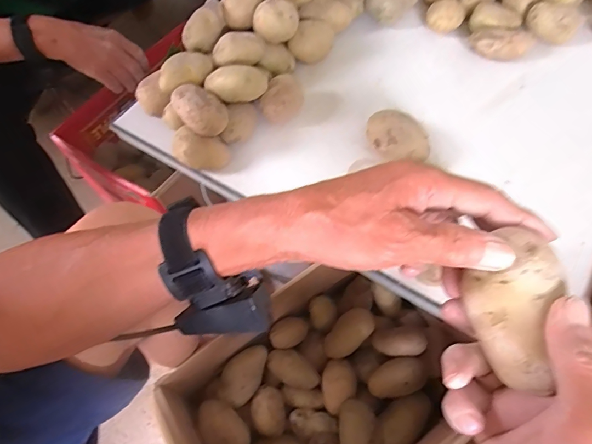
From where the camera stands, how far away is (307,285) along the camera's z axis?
63.9 centimetres

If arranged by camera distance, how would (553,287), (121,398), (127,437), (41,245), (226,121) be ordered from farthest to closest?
1. (127,437)
2. (226,121)
3. (121,398)
4. (41,245)
5. (553,287)

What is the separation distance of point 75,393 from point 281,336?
35.1 cm

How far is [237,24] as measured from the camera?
56.2 cm

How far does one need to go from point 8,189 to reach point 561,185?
2.848 feet

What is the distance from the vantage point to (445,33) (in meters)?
0.600

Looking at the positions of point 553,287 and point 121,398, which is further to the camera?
point 121,398

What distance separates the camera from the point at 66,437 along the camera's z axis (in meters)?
0.360

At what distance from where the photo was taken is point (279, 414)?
24.59 inches

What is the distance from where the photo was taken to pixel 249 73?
488mm

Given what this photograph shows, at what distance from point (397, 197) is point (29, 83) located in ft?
2.009

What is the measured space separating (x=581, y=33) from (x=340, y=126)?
0.380 meters

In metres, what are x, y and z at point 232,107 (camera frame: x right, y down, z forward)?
(-0.079, -0.140, 0.505)

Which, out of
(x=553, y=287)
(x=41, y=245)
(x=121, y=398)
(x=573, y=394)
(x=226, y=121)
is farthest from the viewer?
(x=226, y=121)

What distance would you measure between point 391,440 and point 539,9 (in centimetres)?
61.8

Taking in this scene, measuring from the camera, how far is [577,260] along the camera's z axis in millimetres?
440

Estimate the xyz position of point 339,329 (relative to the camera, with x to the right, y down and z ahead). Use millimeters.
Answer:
(66, 166, 647)

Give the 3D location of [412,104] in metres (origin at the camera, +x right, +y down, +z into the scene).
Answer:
(0.155, -0.156, 0.564)

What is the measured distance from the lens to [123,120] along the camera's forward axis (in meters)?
0.565

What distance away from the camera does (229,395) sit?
62.0cm

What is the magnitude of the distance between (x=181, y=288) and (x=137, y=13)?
86.7cm

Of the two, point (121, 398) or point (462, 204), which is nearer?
point (462, 204)

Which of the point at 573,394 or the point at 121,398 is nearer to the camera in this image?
the point at 573,394
